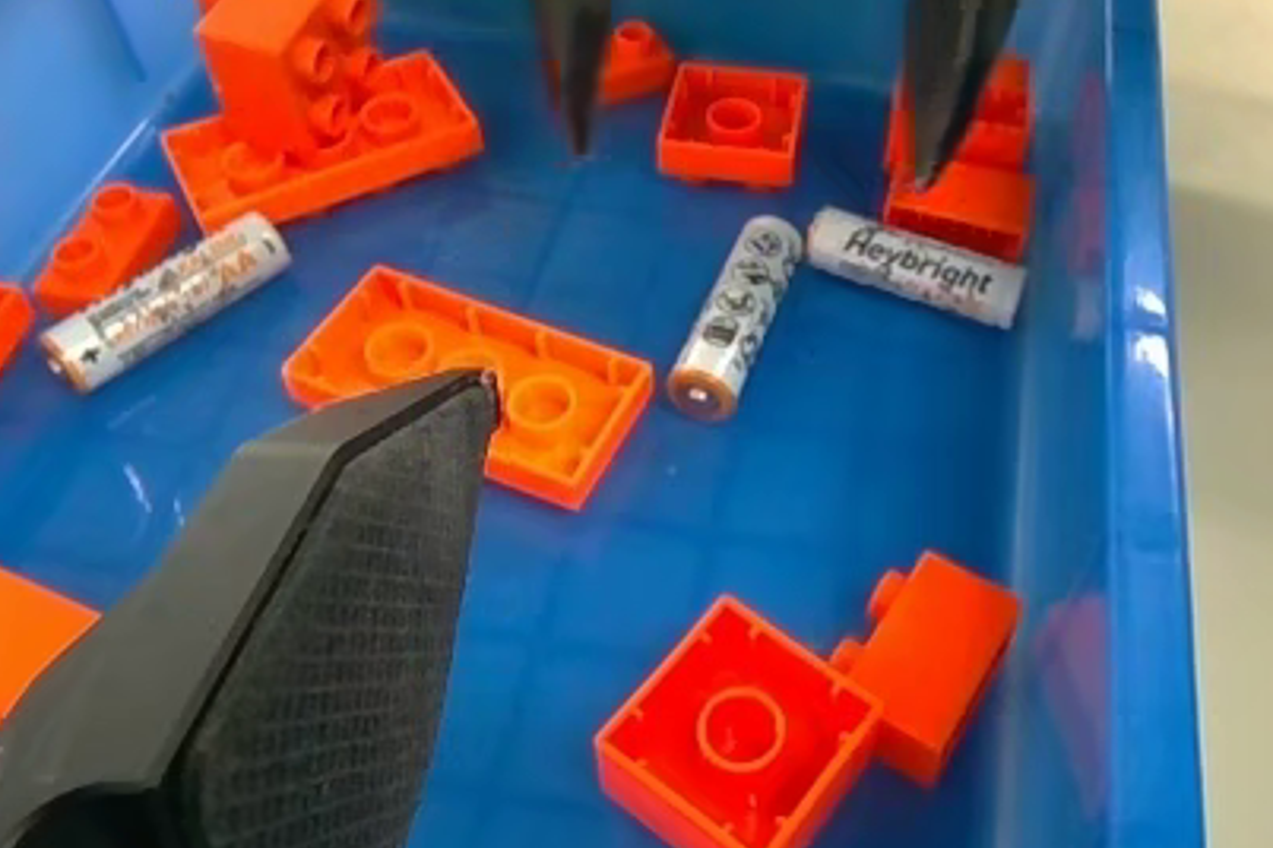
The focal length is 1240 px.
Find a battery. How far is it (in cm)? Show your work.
Pixel: (99, 343)
Edges: (55, 368), (278, 235)
Size in pixels = √((278 − 55)² + (368 − 235)²) = 260 px
Real size ≈ 4.6 cm
Depth = focal length × real size ÷ size in pixels = 1240 × 4.6 ÷ 260 = 21.9 cm
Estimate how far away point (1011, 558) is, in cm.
21.1
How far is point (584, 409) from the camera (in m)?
0.223
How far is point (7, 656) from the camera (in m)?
0.178
